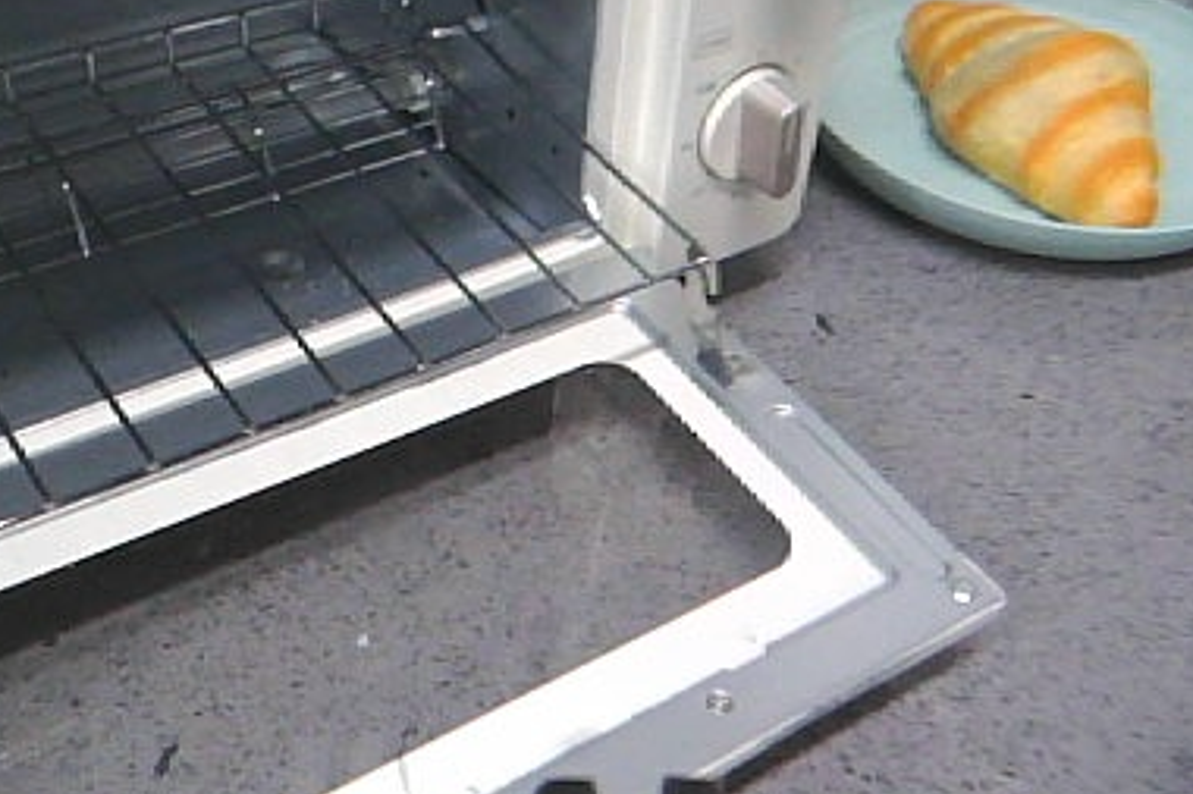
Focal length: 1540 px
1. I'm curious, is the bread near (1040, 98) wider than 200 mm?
no
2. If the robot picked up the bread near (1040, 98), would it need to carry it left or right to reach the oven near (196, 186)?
left
